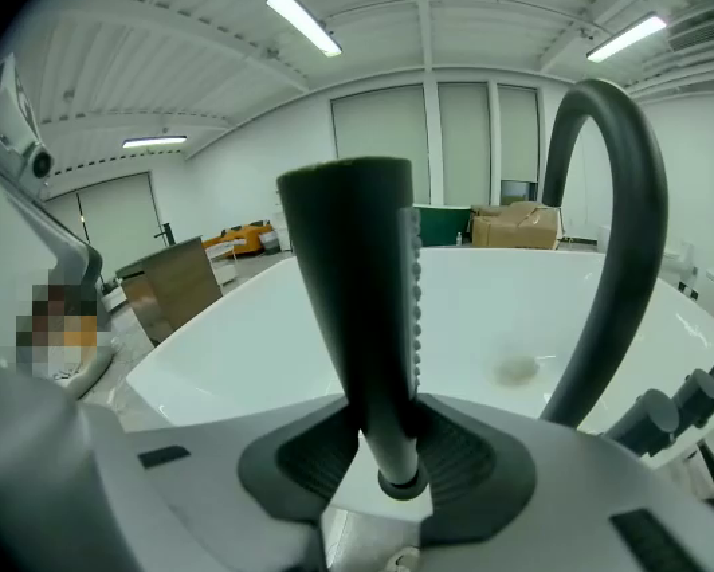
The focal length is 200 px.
(1) Is the distance from the camera to the surface at column 303, row 153 greater than the distance to the surface at column 485, row 216?
Solution: yes
(2) How far back from the lens is the surface at column 285, row 288?
Solution: ~0.79 m
(3) Estimate how far from the lens the surface at column 553, row 321 is.
Solution: ~0.56 m
(4) Range to the surface at column 424, row 235?
Solution: ~2.81 m
(5) I want to know how far the surface at column 285, row 288 is from the surface at column 553, row 321.
Solution: ~1.06 m
(6) Find the distance between the surface at column 303, row 153 and the surface at column 485, row 216.
Solution: ~3.21 m
